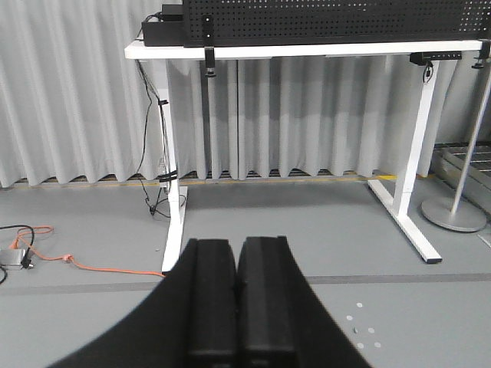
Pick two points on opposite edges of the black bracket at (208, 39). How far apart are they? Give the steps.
Physical size ≈ 17.9 cm
Opposite edges: (207, 14), (210, 76)
Apparent size = √((210 − 207)² + (76 − 14)²) = 62 px
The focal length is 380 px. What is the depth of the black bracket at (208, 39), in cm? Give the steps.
Depth = focal length × physical size ÷ apparent size = 380 × 17.9 ÷ 62 = 109.7 cm
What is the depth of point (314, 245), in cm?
160.7
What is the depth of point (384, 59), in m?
1.838
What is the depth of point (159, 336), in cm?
7.5
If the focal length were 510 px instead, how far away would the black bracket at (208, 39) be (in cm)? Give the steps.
Depth = focal length × physical size ÷ apparent size = 510 × 17.9 ÷ 62 = 147.2 cm
